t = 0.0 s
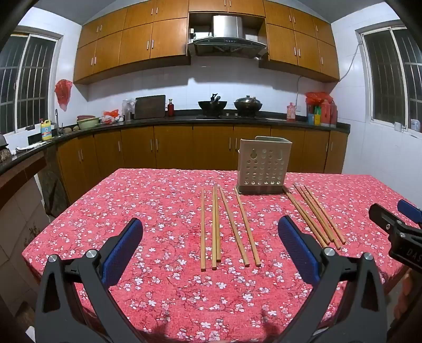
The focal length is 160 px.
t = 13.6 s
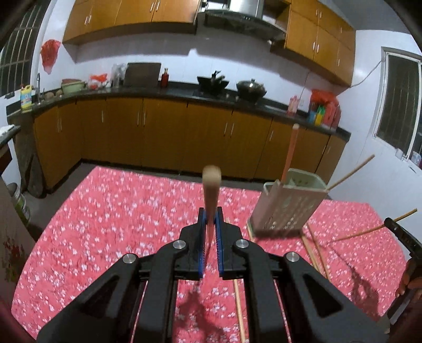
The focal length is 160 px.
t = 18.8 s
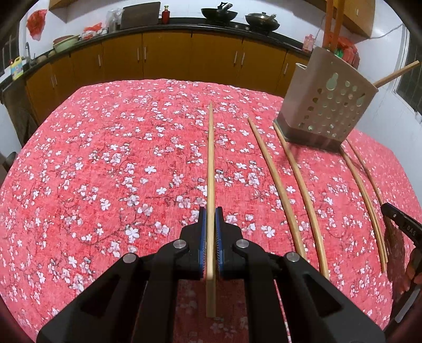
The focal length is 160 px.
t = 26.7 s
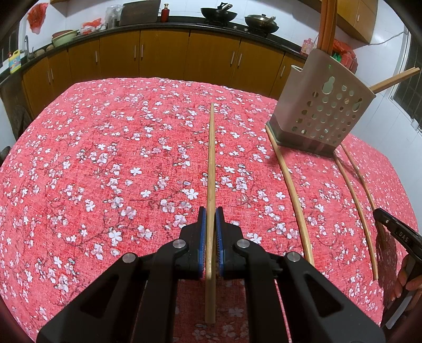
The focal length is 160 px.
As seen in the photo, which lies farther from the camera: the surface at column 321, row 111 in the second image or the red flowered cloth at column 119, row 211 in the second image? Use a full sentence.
It's the surface at column 321, row 111 in the second image.
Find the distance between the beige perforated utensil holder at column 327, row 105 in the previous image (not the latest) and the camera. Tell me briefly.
0.16 m from the camera.
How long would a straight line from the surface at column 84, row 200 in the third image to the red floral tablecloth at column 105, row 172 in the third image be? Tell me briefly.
My estimate is 0.04 m.
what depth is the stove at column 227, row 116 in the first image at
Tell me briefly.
1.59 m from the camera.
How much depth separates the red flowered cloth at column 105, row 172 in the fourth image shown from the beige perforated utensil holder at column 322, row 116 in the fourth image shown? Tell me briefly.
0.04 m behind.
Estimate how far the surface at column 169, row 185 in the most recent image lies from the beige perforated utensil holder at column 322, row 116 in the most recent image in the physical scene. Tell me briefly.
Around 0.20 m, point to point.
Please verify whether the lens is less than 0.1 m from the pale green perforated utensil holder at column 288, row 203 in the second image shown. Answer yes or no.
no
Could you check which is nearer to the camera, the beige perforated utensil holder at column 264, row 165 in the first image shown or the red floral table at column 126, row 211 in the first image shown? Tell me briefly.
the red floral table
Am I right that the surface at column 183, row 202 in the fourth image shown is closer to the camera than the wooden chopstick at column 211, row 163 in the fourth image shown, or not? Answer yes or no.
yes
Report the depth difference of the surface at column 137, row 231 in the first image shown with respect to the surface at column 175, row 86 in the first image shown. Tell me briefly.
Estimated -1.71 m.
